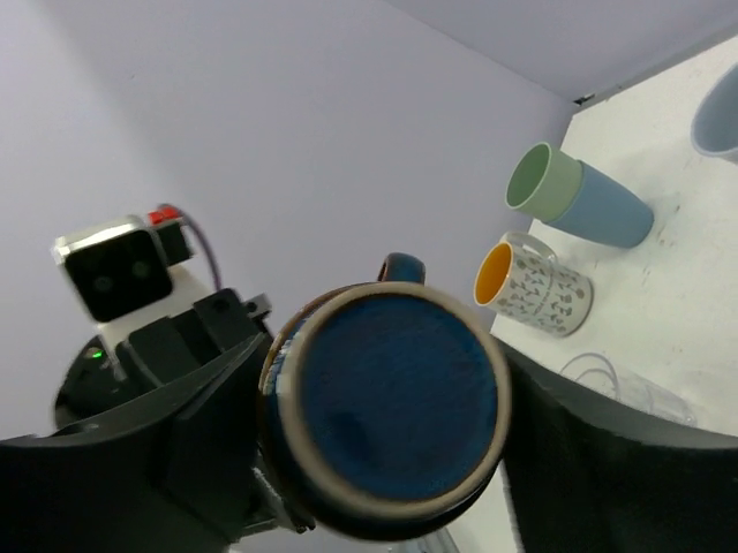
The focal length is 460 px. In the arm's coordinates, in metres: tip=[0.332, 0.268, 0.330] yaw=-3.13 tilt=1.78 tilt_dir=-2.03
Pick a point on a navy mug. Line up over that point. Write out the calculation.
Navy mug: at (383, 409)
Spot straight below the gripper: right of the image
Offset right in the image ≈ 0.006 m (as if seen from straight overhead; perspective puts the point's pixel left of the landing spot)
Offset up in the image ≈ -0.047 m
Image right, in the arm's axes = (cos(yaw), sin(yaw)) = (cos(-3.13), sin(-3.13)) = (-1.000, -0.012)
Image up, in the arm's axes = (-sin(yaw), cos(yaw)) = (0.012, -1.000)
Move = offset right * image right + offset up * image up = 0.006 * (-1.000, -0.012) + (-0.047) * (0.012, -1.000) = (-0.007, 0.047) m
Goal = tip + move = (0.332, 0.268) + (-0.007, 0.047) = (0.325, 0.315) m
Distance to move = sqrt((-0.007)^2 + 0.047^2) = 0.048 m
Lined up before the move (within 0.02 m)? 0.048 >= 0.02, so no
